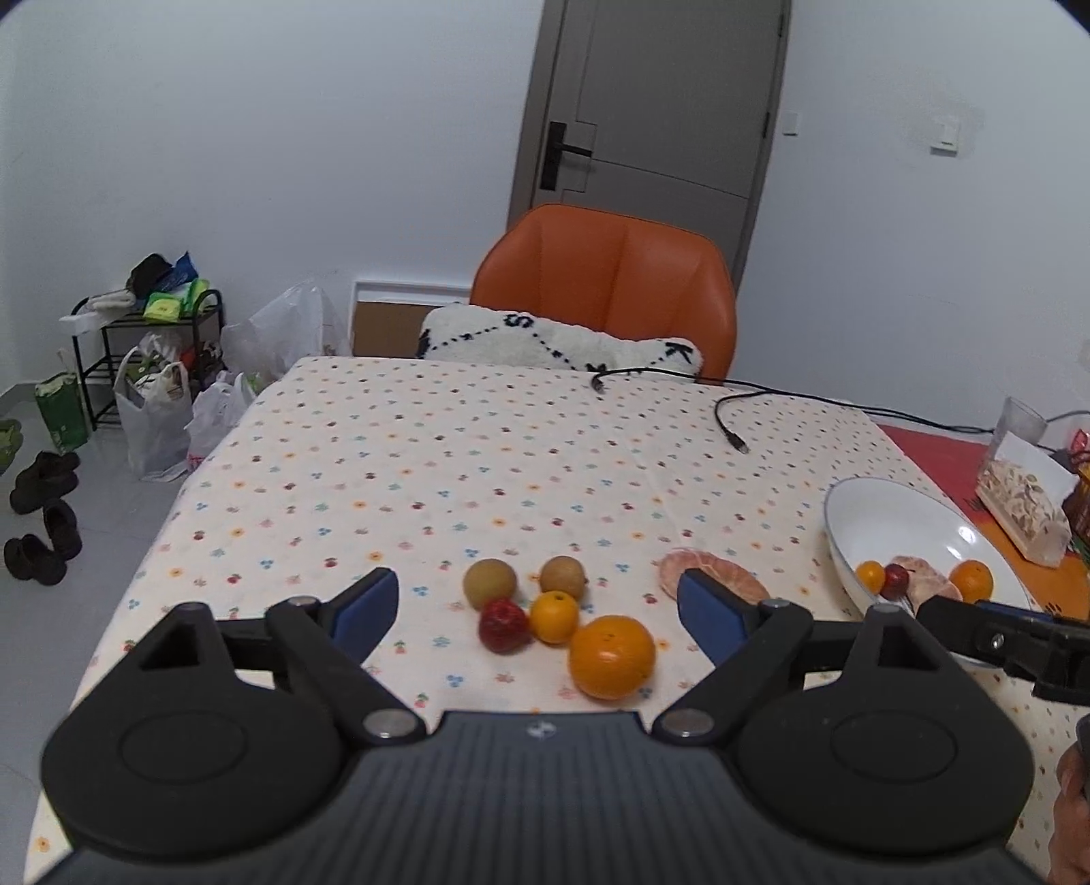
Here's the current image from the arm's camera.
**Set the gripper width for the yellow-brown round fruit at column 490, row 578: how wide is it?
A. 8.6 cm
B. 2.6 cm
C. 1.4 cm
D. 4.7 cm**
B.

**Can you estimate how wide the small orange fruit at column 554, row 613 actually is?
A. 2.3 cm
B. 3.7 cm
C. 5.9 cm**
A.

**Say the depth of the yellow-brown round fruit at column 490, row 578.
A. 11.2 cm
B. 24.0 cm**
B.

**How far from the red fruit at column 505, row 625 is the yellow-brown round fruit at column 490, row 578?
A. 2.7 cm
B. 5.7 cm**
A.

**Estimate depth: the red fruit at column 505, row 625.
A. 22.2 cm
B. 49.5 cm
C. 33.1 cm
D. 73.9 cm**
A.

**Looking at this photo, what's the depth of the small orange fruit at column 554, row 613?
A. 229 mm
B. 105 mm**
A.

